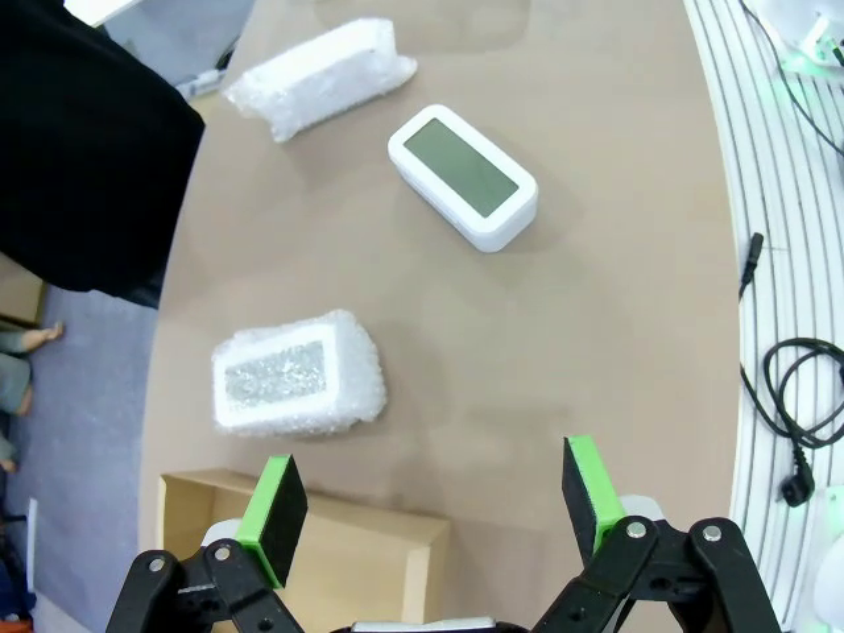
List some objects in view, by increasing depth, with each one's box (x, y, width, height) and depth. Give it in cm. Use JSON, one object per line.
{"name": "bubble-wrapped white device", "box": [212, 310, 174, 125], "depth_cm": 35.7}
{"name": "white digital clock", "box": [388, 104, 150, 148], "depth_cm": 38.2}
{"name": "cardboard box", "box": [157, 469, 291, 164], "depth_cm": 39.0}
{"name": "black power cable", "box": [740, 233, 104, 273], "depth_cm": 39.6}
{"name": "bubble-wrapped white device", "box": [224, 18, 193, 124], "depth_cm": 42.2}

